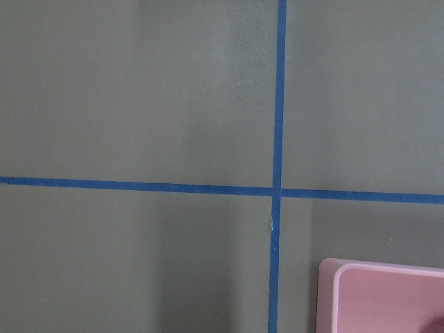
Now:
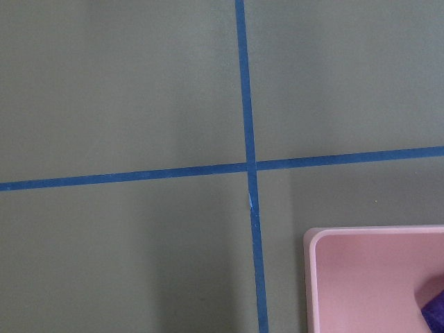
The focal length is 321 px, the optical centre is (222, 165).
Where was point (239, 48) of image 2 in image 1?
[277, 81]
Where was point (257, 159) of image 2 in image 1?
[282, 186]
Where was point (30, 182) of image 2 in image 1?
[63, 180]
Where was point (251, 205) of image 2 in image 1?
[272, 229]
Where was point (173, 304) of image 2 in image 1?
[186, 315]
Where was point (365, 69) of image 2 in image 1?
[393, 114]
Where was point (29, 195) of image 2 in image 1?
[61, 193]
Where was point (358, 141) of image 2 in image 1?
[379, 180]
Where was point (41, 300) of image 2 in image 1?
[59, 295]
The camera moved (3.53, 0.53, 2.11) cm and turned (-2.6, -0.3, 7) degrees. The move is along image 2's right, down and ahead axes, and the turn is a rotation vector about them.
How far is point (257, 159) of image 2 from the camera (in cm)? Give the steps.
Same point in image 1: (282, 186)
Lens distortion: small
Corrected for the turn = (282, 186) rotated by (2.6, 0.3, -7) degrees = (285, 164)
Parallax in x = 285 − 257 = 28 px
Pixels from centre = 285 − 222 = 63 px
Depth = (focal length × move right − pixels from centre × move ahead) / parallax = (321 × 3.53 − 63 × 2.11) / 28 = (1133.13 − 132.93) / 28 = 1000.2 / 28 = 35.7 cm
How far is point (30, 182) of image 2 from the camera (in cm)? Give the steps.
Same point in image 1: (63, 180)
Lens distortion: small
Corrected for the turn = (63, 180) rotated by (2.6, 0.3, -7) degrees = (68, 184)
Parallax in x = 68 − 30 = 38 px
Pixels from centre = 68 − 222 = -154 px
Depth = (focal length × move right − pixels from centre × move ahead) / parallax = (321 × 3.53 − (-154) × 2.11) / 38 = (1133.13 − (-324.94)) / 38 = 1458.07 / 38 = 38.4 cm
